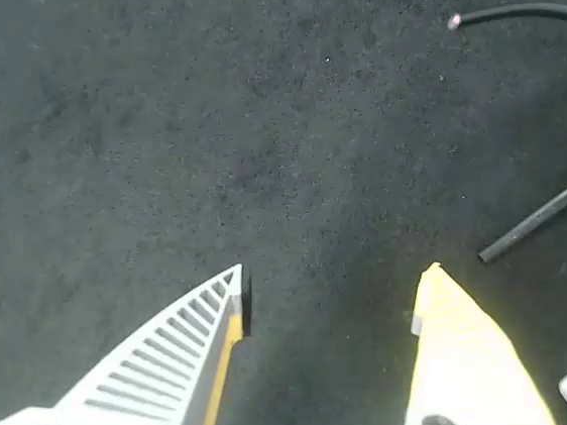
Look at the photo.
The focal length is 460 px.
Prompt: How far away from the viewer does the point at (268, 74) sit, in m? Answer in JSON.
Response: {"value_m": 0.187}

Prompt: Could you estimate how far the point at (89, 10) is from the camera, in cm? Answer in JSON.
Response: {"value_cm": 19.2}

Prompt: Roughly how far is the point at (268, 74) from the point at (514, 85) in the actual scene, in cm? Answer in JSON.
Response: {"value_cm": 9.6}

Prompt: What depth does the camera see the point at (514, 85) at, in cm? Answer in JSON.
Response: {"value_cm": 18.1}

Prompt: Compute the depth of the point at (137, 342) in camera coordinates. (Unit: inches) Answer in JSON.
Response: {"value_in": 3.7}

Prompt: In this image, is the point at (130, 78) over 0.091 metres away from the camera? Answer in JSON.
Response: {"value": true}

